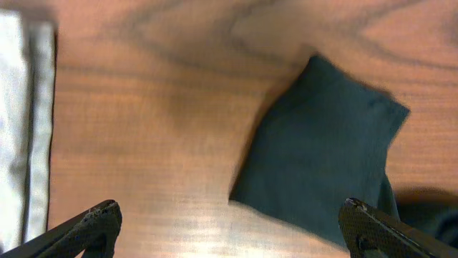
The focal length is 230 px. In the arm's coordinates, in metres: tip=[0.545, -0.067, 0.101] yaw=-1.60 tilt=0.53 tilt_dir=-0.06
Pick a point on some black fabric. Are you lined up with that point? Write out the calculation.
Black fabric: pixel (313, 165)
Spot straight below the gripper: (227, 177)
Gap right in the image: about 0.074 m
Gap up in the image: about 0.011 m
Image right, in the arm's axes = (cos(yaw), sin(yaw)) = (cos(-1.60), sin(-1.60)) = (-0.029, -1.000)
Image up, in the arm's axes = (-sin(yaw), cos(yaw)) = (1.000, -0.029)
Move = gap right * image right + gap up * image up = 0.074 * (-0.029, -1.000) + 0.011 * (1.000, -0.029) = (0.009, -0.074) m
New position = tip + move = (0.545, -0.067) + (0.009, -0.074) = (0.554, -0.141) m
Length of the move = sqrt(0.009^2 + (-0.074)^2) = 0.075 m
Lined up (within 0.02 m)? 0.075 >= 0.02, so no
